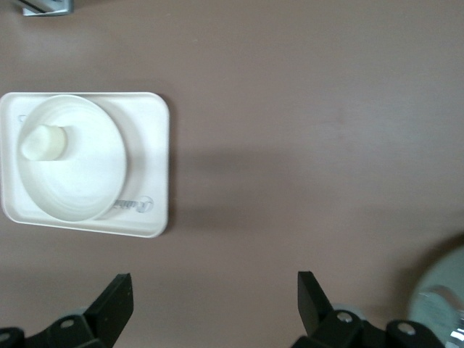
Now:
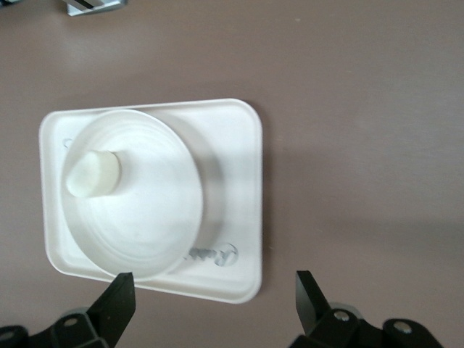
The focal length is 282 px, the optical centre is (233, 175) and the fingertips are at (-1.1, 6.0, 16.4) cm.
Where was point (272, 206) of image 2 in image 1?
[177, 169]
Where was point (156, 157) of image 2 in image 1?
[95, 132]
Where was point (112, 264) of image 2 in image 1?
[59, 213]
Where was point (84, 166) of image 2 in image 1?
[36, 136]
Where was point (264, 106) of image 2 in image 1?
[172, 99]
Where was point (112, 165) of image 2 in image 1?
[59, 137]
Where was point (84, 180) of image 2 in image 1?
[36, 147]
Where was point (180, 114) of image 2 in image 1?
[113, 101]
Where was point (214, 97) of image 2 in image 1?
[137, 90]
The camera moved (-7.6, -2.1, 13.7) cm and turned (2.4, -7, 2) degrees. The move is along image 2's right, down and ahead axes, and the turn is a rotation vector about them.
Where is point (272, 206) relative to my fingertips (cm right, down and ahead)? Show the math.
Same point in image 1: (177, 169)
Lens distortion: small
Without the rotation = (177, 169) rotated by (-2.4, 7, -2) degrees = (212, 182)
Parallax in x = 212 - 272 = -60 px
Pixels from centre = 212 - 233 = -21 px
Depth = (focal length * move right - pixels from centre * move ahead) / parallax = (282 * (-7.6) - (-21) * 13.7) / (-60) = (-2143.2 - (-287.7)) / (-60) = -1855.5 / (-60) = 30.9 cm
Right of the camera = (x - centre x) * depth / focal length = (272 - 233) * 30.9 / 282 = 4.3 cm
Down from the camera = (y - centre y) * depth / focal length = (206 - 175) * 30.9 / 282 = 3.4 cm
From the fingertips = (right, down, depth) - fingertips = (4.3, 3.4, 30.9) - (-1.1, 6.0, 16.4) = (5.4, -2.6, 14.5) cm
Between the fingers? no
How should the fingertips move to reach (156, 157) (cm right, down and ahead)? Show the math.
Same point in image 1: (95, 132)
Lens distortion: small, but the point shifts too little to triangulate reliably
Estimated depth ~ 33.4 cm
Right of the camera = (x - centre x) * depth / focal length = (156 - 233) * 33.4 / 282 = -9.1 cm
Down from the camera = (y - centre y) * depth / focal length = (157 - 175) * 33.4 / 282 = -2.1 cm
From the fingertips = (right, down, depth) - fingertips = (-9.1, -2.1, 33.4) - (-1.1, 6.0, 16.4) = (-8.0, -8.1, 17.0) cm
Between the fingers? no
